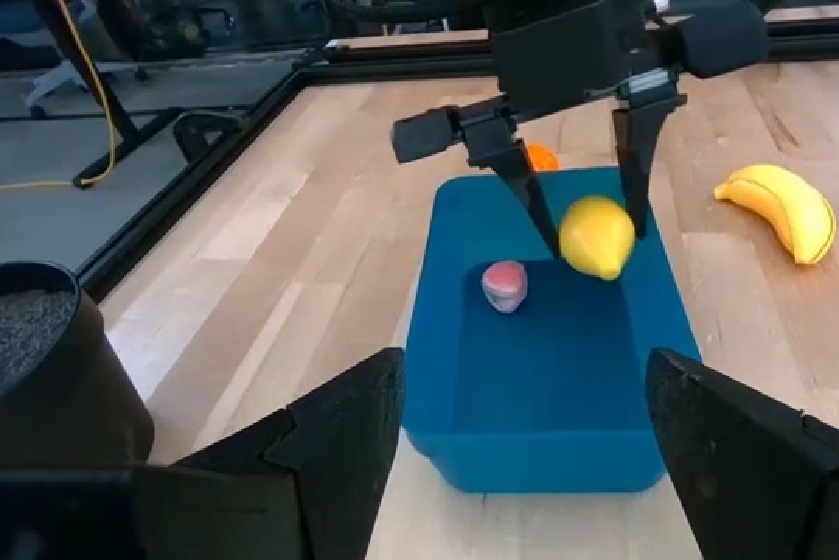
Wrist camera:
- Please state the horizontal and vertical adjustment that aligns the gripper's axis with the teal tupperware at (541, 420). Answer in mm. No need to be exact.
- right: 20 mm / down: 101 mm
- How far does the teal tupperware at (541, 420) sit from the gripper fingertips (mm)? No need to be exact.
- 164 mm
